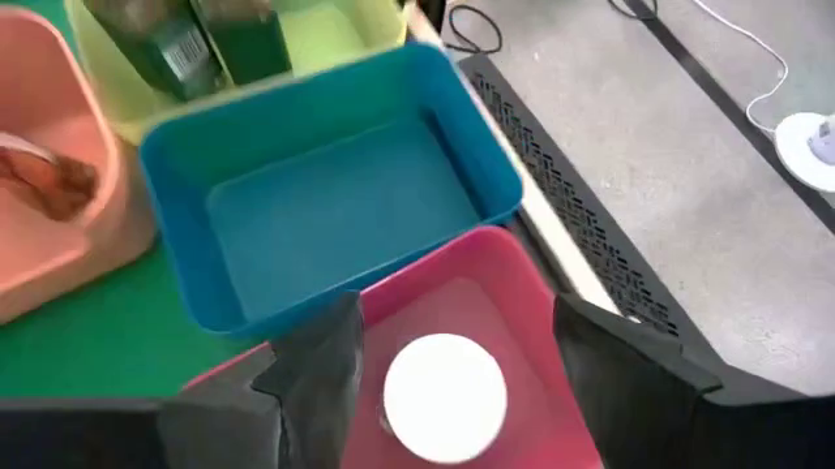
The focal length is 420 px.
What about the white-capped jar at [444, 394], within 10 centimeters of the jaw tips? yes
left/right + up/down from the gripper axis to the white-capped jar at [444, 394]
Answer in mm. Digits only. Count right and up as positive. [-3, -59]
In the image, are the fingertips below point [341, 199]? yes
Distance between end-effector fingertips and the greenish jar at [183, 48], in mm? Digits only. 266
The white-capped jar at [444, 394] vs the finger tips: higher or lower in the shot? lower
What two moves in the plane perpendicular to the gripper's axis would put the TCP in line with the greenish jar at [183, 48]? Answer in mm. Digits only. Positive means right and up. [-165, 76]
